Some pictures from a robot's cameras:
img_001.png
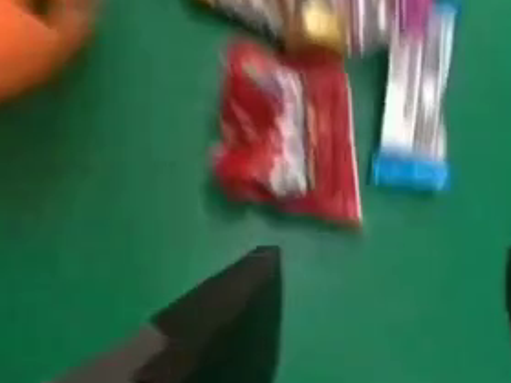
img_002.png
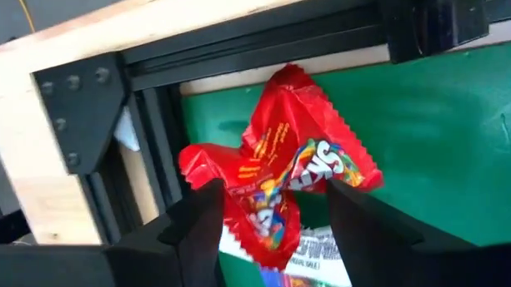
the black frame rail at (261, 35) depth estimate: 107 millimetres
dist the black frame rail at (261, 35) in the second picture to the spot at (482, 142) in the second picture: 97 millimetres
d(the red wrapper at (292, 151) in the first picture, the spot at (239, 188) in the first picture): 24 millimetres
